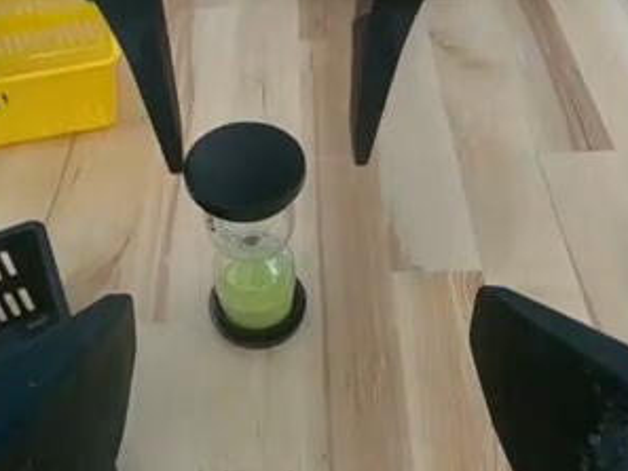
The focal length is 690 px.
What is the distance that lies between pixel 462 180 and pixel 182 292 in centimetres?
16.3

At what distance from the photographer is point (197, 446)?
29.1 centimetres

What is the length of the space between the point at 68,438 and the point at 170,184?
318 mm

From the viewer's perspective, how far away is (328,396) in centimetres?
30.5

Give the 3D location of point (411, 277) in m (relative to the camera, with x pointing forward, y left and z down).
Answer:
(0.343, -0.046, 0.020)

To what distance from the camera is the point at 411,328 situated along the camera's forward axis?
32.6cm

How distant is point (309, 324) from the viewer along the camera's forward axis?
0.328m

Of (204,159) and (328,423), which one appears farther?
(328,423)

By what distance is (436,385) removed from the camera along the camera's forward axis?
0.308 meters

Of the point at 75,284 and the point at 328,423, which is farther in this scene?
the point at 75,284

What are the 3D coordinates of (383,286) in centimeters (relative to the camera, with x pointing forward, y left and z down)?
(34.1, -3.3, 2.4)

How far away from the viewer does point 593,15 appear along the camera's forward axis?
1.553ft

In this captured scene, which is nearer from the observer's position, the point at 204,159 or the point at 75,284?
the point at 204,159

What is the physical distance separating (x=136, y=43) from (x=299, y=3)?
29.7 cm

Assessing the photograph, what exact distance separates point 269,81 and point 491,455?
0.259 m

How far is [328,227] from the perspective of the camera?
364 millimetres

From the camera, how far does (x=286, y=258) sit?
0.959 feet

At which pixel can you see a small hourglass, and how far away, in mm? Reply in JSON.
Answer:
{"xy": [256, 246], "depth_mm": 265}
